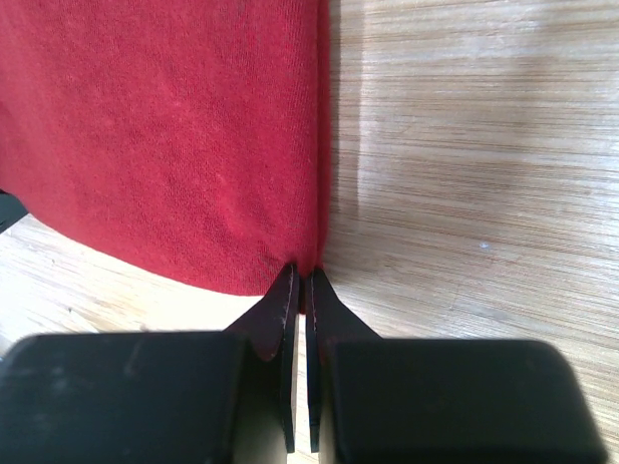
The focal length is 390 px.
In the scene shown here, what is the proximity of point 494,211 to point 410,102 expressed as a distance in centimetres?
3.8

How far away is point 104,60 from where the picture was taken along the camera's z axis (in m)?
0.15

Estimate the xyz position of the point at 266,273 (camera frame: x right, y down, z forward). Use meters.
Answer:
(-0.017, 0.016, 0.154)

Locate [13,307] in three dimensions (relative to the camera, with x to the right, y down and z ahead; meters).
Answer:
(-0.275, 0.070, 0.363)

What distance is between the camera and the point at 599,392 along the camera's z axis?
0.388 ft

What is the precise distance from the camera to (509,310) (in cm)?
12.1

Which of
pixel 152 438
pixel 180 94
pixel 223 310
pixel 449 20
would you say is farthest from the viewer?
pixel 223 310

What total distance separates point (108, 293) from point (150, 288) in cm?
5.0

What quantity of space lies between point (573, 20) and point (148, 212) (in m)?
0.16

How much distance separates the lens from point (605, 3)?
3.10 inches

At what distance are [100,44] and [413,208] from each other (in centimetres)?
12.9

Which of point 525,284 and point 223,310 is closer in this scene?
point 525,284

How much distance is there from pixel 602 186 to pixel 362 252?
0.07 m

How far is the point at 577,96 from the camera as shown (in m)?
0.09

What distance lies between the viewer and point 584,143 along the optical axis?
9.1 centimetres

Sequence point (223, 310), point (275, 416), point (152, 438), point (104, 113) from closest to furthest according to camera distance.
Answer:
point (152, 438)
point (275, 416)
point (104, 113)
point (223, 310)

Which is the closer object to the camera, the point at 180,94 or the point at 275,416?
the point at 275,416

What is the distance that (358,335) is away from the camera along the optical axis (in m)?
0.08

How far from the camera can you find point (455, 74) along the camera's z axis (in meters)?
0.10

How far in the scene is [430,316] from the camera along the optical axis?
0.14 meters

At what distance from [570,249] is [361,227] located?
6.0 cm

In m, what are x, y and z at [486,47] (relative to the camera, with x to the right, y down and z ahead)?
(0.042, -0.044, 0.092)

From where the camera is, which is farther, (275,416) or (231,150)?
(231,150)
